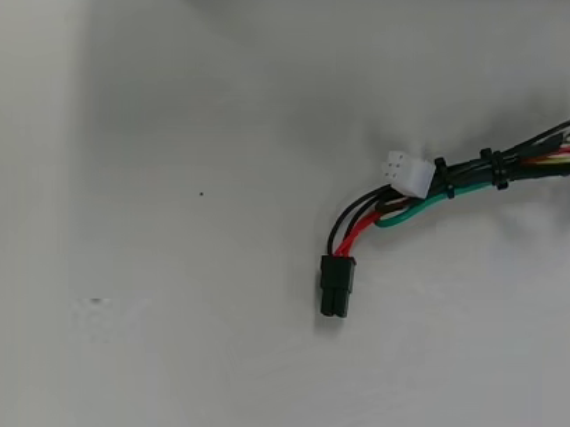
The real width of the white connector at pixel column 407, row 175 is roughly 0.6 in.
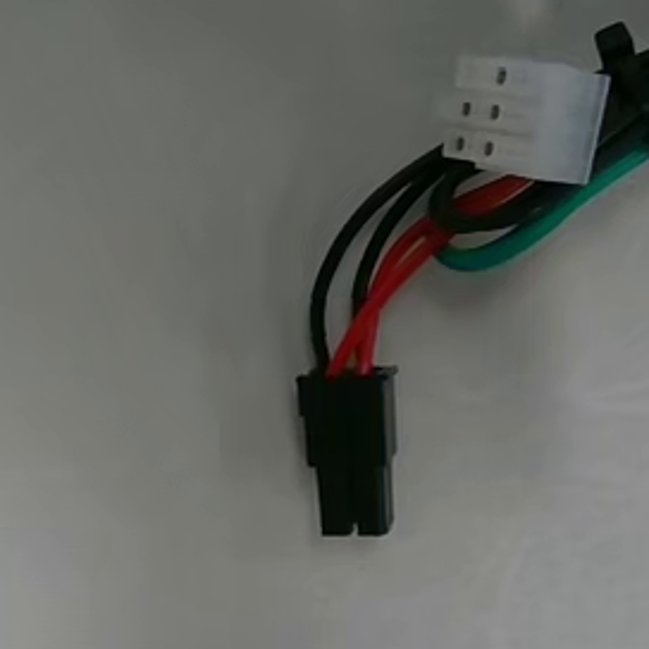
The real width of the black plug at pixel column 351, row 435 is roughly 0.5 in.
